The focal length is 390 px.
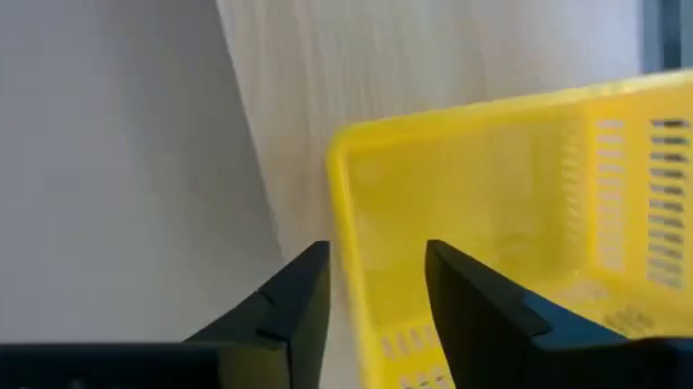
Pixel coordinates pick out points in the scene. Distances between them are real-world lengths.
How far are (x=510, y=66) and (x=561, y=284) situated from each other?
0.448 feet

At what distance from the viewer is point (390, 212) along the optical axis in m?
0.21

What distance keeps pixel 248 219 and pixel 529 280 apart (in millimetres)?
168

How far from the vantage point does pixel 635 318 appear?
203 mm

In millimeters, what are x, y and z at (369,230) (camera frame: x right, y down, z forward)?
(12, 19, 206)

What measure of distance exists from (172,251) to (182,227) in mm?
14

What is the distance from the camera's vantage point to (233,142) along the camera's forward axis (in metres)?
0.21

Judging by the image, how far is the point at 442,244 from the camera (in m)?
0.10

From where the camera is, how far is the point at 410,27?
0.736 ft

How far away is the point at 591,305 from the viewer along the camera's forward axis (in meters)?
0.22

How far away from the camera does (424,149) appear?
0.21 meters

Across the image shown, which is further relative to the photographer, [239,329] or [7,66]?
[7,66]

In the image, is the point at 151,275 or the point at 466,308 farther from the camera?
the point at 151,275

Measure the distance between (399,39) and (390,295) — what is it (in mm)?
144

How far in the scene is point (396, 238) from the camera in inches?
8.29

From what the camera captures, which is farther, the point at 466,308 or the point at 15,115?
the point at 15,115

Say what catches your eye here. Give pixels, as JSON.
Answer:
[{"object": "yellow mesh basket", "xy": [511, 210]}]

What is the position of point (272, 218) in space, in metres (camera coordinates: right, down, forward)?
(-0.042, 0.014, 0.223)
